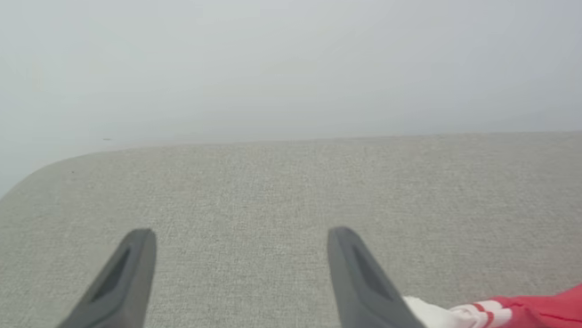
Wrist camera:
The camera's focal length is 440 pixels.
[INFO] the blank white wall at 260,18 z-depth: 59.7 cm
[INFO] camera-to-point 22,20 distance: 60.7 cm
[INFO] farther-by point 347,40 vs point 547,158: 18.3 cm
